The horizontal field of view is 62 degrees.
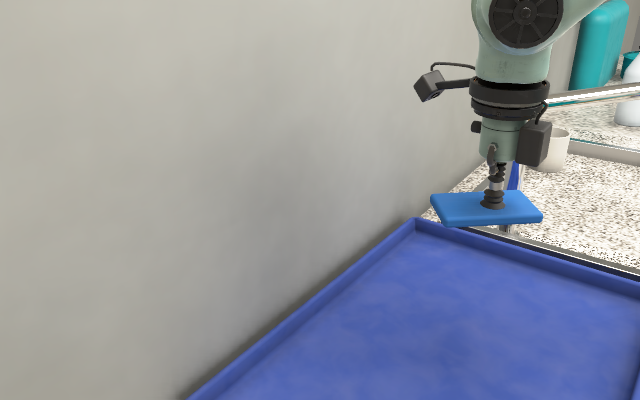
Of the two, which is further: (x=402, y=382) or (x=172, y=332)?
(x=402, y=382)

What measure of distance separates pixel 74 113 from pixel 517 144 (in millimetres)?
375

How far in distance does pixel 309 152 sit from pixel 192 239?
0.19 m

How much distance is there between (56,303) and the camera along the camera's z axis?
414mm

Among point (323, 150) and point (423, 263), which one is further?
point (423, 263)

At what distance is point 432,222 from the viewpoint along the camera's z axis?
88.0cm

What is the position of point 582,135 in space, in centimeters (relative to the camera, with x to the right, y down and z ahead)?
(66.6, -16.4, 135.0)

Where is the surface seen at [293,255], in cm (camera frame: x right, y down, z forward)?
(-3.3, 7.0, 66.7)

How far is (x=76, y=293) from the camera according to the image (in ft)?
1.40

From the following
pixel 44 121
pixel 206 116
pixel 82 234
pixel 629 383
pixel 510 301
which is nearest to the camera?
pixel 44 121

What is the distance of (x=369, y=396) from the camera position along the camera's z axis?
1.911ft

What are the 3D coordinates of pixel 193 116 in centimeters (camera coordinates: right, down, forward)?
(-11.4, -7.5, 47.9)

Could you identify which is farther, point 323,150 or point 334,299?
point 334,299

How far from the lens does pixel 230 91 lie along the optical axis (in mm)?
509

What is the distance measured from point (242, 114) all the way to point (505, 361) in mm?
416

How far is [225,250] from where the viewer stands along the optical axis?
56.0 centimetres

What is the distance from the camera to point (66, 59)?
37.3 cm

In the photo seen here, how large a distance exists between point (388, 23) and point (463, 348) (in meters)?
0.43

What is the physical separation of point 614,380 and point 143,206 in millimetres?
539

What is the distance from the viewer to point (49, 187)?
1.265ft

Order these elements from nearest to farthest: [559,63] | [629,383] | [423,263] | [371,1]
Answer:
[629,383] → [371,1] → [423,263] → [559,63]

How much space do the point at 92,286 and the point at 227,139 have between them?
0.600 ft

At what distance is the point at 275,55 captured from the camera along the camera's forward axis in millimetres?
548
